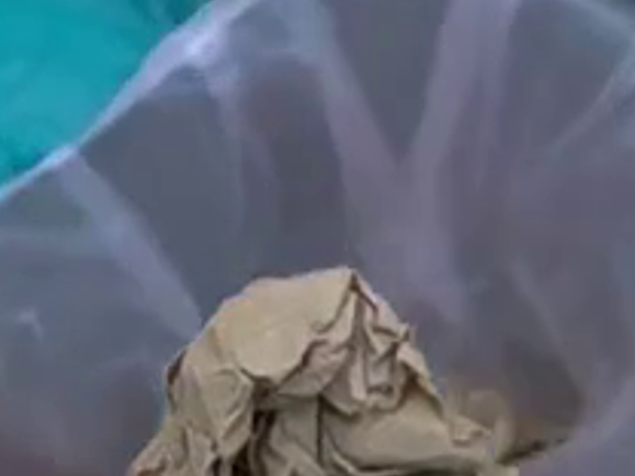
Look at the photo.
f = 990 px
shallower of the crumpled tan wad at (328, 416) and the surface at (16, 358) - the crumpled tan wad at (328, 416)
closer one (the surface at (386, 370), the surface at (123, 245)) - the surface at (386, 370)
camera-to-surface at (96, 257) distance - 0.189 metres
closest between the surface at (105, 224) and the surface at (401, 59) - the surface at (105, 224)
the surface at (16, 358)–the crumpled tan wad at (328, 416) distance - 0.092 metres
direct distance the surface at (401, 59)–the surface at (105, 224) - 0.071 metres
